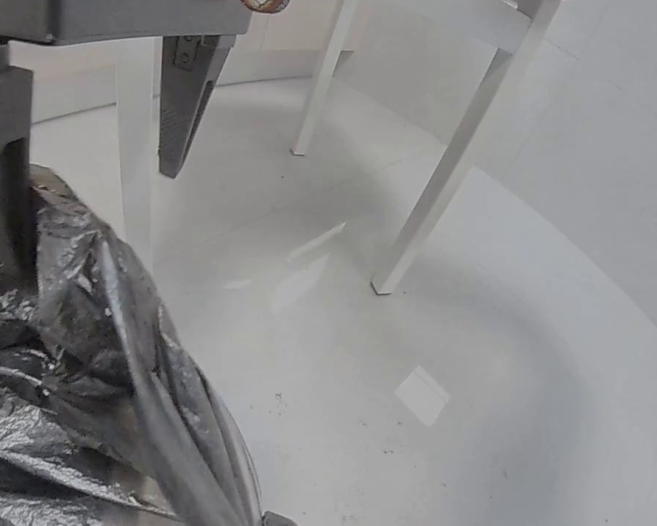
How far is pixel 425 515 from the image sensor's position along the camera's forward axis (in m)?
0.360

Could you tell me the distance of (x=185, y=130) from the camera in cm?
18.0

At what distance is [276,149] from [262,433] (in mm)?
579

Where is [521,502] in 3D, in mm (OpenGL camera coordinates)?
(262, -292, -412)

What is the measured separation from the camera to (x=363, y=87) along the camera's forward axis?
48.88 inches

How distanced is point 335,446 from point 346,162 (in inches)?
23.99

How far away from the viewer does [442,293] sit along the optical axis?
628 millimetres

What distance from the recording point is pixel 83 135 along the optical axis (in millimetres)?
599

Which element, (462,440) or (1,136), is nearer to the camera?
(1,136)

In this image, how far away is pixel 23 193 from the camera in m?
0.089

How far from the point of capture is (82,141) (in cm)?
58.4

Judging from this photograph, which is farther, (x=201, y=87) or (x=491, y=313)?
(x=491, y=313)

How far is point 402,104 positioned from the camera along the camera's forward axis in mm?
1185

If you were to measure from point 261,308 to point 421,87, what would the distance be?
982mm

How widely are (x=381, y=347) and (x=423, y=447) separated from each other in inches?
5.50

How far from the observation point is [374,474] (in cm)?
37.3

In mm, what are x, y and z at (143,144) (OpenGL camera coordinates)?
(-139, 96, -271)

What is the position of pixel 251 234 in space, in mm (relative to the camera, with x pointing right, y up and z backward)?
(-114, 44, -566)

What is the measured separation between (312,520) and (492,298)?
1.668 feet

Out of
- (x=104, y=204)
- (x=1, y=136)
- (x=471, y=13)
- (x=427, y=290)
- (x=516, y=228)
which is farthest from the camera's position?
(x=516, y=228)

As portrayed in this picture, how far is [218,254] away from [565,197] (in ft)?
3.173

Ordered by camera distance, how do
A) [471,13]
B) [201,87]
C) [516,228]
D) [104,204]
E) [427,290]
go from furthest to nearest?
[516,228] → [427,290] → [104,204] → [471,13] → [201,87]

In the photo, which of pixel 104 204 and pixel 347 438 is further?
pixel 104 204
